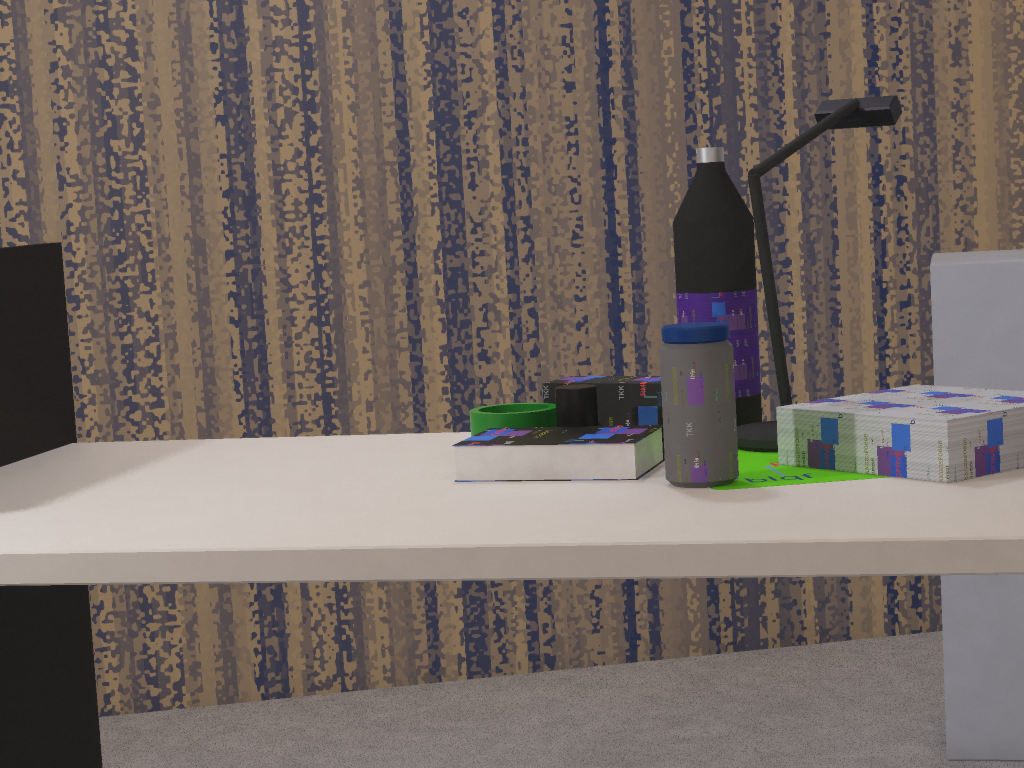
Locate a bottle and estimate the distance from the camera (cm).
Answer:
(720, 271), 217.1 cm

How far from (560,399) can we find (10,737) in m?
0.751

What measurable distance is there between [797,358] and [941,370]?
959 mm

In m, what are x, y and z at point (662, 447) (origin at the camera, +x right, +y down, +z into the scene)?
(0.151, 0.064, 2.030)

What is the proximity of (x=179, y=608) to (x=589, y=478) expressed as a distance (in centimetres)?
256.8

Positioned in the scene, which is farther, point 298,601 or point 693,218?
point 298,601

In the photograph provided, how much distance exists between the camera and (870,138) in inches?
178.78

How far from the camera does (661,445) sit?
2.025m

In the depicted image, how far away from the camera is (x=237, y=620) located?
4.367 m

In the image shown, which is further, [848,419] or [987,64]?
[987,64]

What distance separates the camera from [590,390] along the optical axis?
2060 millimetres

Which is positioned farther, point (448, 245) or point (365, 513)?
point (448, 245)

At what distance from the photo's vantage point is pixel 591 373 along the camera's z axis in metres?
4.467

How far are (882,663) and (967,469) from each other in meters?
2.693

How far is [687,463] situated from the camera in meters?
1.838

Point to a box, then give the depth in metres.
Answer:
(907, 433), 1.824 metres

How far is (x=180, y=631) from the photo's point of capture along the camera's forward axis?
434.6cm

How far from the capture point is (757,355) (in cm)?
220.6

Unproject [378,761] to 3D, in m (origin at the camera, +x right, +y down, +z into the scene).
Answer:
(-0.257, 0.726, 3.882)
